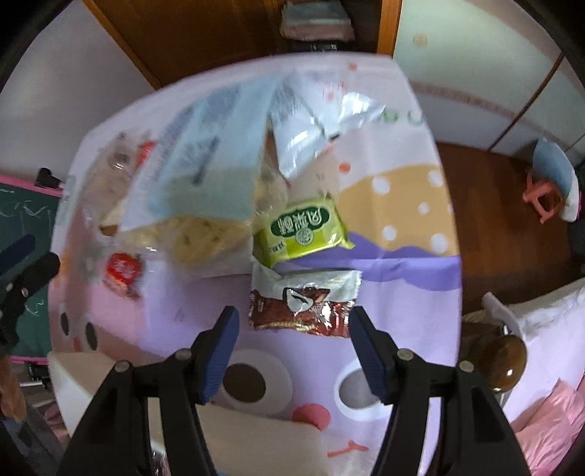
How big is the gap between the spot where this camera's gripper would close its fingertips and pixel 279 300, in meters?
0.032

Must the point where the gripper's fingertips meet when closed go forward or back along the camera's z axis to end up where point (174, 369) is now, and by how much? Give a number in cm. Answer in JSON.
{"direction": "back", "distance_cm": 6.6}

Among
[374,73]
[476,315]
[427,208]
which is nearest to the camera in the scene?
[427,208]

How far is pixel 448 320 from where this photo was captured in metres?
0.152

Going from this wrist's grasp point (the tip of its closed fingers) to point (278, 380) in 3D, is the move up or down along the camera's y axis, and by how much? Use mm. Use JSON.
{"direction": "down", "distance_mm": 69}

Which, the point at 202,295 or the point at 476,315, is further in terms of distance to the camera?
the point at 476,315

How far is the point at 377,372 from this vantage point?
6.8 cm

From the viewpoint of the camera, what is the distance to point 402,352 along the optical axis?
72 millimetres

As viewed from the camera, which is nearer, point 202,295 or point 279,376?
point 279,376

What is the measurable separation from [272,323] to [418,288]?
0.396ft

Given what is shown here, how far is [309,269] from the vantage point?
17.5cm

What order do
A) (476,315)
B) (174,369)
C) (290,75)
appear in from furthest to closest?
(476,315)
(290,75)
(174,369)

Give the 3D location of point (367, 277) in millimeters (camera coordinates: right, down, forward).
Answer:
(59, 20, 169)

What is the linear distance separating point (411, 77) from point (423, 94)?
10.8 cm

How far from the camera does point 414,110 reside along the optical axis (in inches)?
7.50

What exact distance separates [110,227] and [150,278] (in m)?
0.099

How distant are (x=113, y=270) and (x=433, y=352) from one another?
1.009 ft

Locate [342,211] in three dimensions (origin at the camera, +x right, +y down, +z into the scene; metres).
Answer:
(0.041, -0.034, 0.181)

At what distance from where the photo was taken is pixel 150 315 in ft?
0.622

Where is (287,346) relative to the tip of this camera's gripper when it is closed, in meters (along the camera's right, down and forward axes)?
(-0.006, 0.039, 0.039)

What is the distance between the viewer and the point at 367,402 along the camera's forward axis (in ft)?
0.491

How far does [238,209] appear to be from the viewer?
11.1 centimetres

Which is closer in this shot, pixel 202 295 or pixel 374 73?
pixel 202 295

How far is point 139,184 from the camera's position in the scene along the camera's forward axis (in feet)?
0.447

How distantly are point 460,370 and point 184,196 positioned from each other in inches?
6.34

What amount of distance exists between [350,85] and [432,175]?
0.479 feet

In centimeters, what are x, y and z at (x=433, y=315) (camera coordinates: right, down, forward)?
(11.7, 5.2, 15.5)
